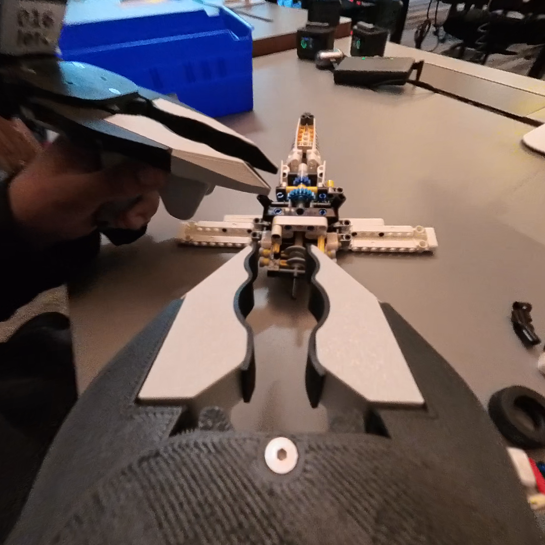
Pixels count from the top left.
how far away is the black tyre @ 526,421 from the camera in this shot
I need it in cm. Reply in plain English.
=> The black tyre @ 526,421 sits 14.6cm from the camera.
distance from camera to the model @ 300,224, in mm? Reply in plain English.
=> The model @ 300,224 appears at a camera distance of 185mm.
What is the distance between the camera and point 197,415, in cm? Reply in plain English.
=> In camera coordinates, point 197,415 has a depth of 6.5cm.
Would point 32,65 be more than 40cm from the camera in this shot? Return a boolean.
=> False
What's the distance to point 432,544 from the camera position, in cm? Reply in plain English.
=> From the viewpoint of this photo, point 432,544 is 3.9cm away.
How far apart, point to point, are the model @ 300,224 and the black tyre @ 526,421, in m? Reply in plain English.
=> The real-world distance between the model @ 300,224 and the black tyre @ 526,421 is approximately 0.176m.
